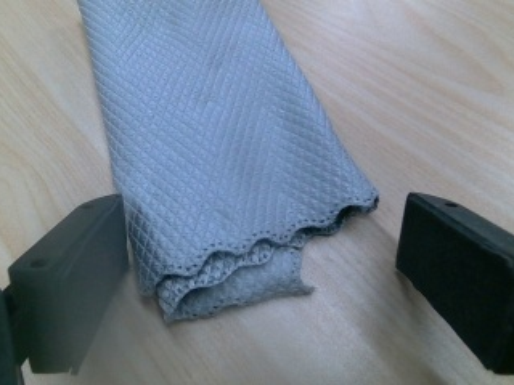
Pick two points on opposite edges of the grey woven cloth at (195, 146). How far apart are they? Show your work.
True size: about 7.2 cm
Edges: (113, 165), (324, 117)
Apparent size = sqrt((324 - 113)^2 + (165 - 117)^2) = 216 px
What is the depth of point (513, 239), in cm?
6.3
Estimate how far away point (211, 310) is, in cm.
9.2
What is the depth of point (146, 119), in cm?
11.8
